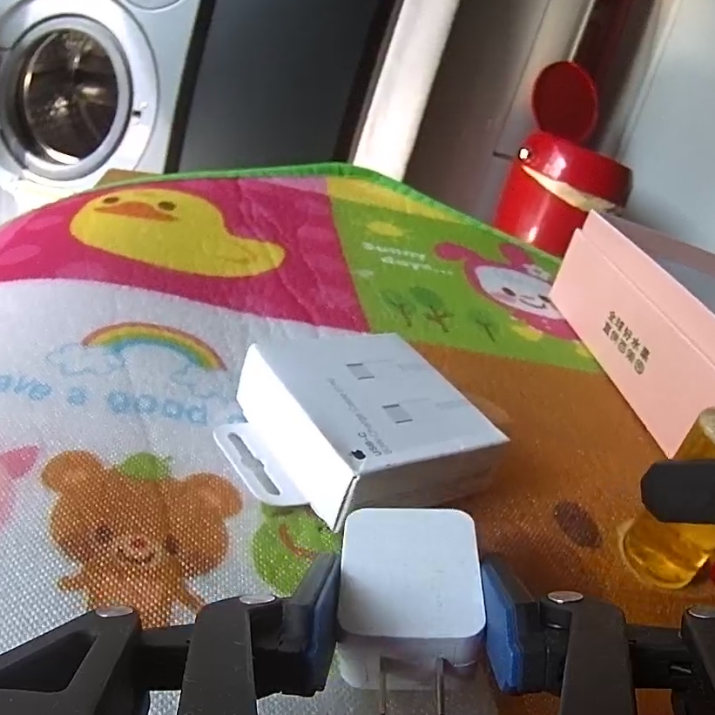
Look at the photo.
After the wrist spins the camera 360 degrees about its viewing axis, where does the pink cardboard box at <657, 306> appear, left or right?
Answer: right
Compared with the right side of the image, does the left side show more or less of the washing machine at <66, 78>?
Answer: more
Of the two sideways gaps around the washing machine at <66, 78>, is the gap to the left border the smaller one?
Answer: yes
